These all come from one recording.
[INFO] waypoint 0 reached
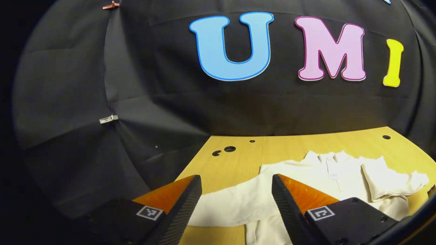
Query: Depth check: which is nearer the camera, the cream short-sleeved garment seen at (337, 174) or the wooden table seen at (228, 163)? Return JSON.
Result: {"value": "cream short-sleeved garment"}
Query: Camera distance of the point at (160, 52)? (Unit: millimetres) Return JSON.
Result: {"value_mm": 570}
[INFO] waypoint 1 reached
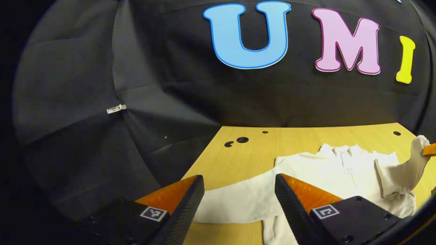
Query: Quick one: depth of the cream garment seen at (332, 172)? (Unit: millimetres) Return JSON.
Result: {"value_mm": 332}
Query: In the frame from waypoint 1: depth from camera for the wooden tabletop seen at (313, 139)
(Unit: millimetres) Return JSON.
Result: {"value_mm": 534}
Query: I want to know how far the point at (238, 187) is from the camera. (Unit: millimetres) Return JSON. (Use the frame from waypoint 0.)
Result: {"value_mm": 416}
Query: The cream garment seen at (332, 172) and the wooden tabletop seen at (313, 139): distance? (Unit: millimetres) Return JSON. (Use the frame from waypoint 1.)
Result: {"value_mm": 230}
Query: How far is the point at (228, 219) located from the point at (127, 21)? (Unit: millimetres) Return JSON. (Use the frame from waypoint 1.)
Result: {"value_mm": 955}
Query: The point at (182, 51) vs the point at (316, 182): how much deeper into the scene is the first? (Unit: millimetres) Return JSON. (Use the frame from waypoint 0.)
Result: {"value_mm": 206}
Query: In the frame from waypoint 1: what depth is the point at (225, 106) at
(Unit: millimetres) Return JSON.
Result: {"value_mm": 660}
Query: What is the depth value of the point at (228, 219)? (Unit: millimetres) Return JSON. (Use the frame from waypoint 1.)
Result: {"value_mm": 286}
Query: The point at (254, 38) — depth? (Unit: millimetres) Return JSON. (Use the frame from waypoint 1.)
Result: {"value_mm": 448}
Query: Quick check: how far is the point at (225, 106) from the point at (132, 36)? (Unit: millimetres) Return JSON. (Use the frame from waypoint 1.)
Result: {"value_mm": 605}
